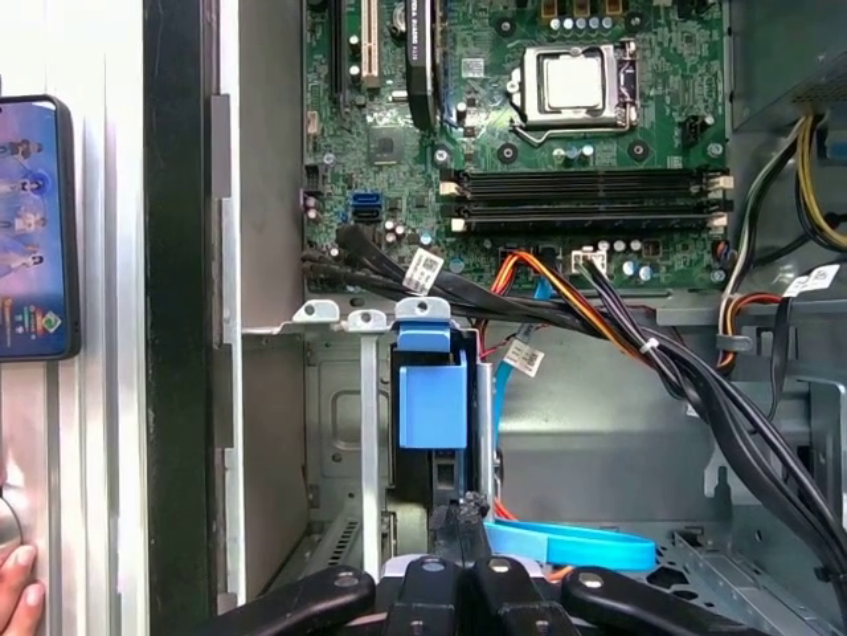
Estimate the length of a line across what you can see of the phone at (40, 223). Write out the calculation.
Actual size ≈ 16.7 cm
Opposite edges: (40, 96), (40, 361)
Size in pixels = 361 − 96 = 265 px
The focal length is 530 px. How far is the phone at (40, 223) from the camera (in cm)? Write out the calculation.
Distance from the camera = focal length × actual size / size in pixels = 530 × 16.7 / 265 = 33.4 cm
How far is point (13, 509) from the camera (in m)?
0.341
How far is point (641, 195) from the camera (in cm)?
29.3
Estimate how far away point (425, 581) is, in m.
0.108
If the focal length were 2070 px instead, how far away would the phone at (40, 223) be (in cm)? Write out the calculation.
Distance from the camera = focal length × actual size / size in pixels = 2070 × 16.7 / 265 = 130.4 cm
